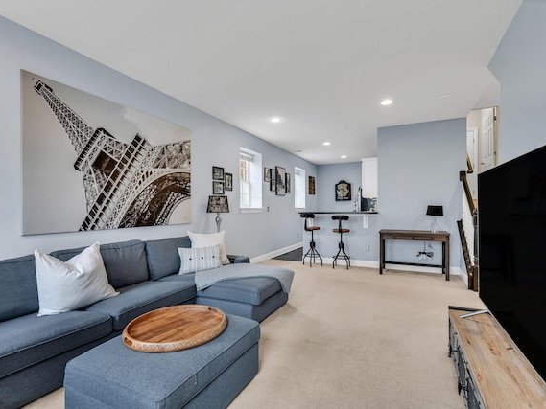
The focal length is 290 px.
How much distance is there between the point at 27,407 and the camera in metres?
1.70

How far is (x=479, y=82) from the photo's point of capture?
3.44 metres

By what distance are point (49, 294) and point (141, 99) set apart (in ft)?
7.72

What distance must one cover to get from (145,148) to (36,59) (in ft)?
4.05

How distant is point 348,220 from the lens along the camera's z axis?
571cm

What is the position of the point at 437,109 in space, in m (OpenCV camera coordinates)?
(2.52, -1.46, 4.43)

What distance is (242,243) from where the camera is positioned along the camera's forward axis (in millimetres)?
5399

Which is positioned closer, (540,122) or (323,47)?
(540,122)

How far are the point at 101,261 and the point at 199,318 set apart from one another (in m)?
1.12

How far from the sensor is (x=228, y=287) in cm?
284

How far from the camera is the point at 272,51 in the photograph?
9.02 ft

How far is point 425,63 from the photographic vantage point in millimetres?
3001

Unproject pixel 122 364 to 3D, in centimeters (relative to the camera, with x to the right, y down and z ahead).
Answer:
(-76, 81, 145)

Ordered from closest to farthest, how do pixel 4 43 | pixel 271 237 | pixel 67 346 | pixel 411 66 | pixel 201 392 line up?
1. pixel 201 392
2. pixel 67 346
3. pixel 4 43
4. pixel 411 66
5. pixel 271 237

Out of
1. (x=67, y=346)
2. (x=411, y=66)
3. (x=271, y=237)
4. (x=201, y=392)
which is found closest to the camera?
(x=201, y=392)

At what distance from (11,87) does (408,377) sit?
374cm

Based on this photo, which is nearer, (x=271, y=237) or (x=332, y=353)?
(x=332, y=353)

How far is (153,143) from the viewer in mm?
3559

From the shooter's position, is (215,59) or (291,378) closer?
(291,378)

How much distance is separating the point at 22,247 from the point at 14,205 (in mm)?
353

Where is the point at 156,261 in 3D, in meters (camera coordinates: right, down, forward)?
(-1.28, 0.63, 3.20)

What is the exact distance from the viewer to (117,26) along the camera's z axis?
2.39 metres

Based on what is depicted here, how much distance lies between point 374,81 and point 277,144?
343 centimetres
